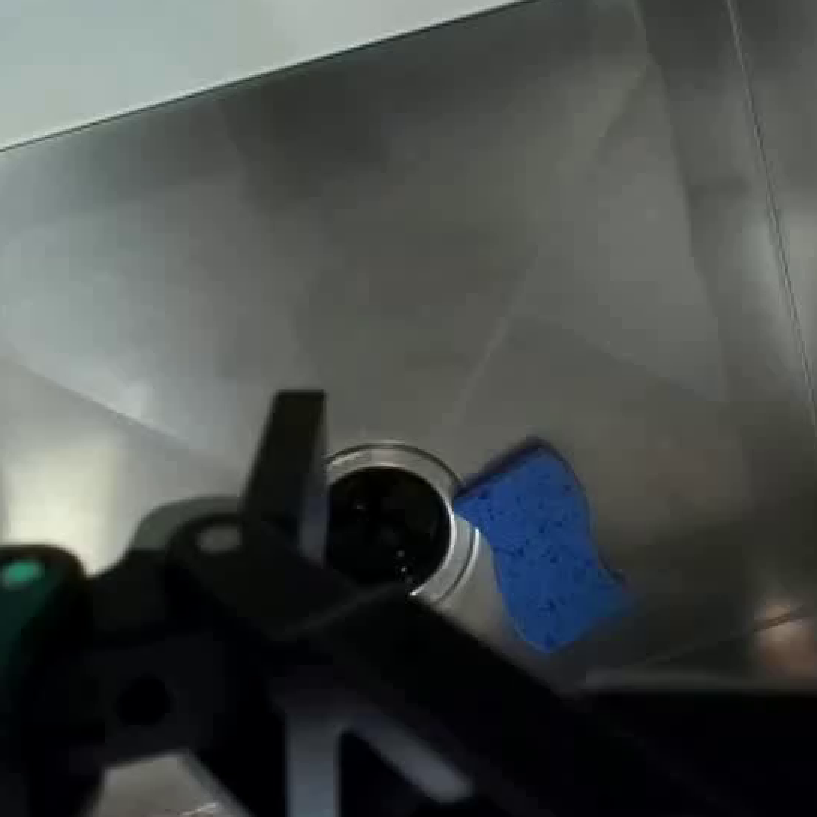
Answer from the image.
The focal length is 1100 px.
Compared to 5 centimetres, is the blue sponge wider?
Yes
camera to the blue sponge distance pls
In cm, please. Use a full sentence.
Relative to the camera, the blue sponge sits at a depth of 65.6 centimetres.
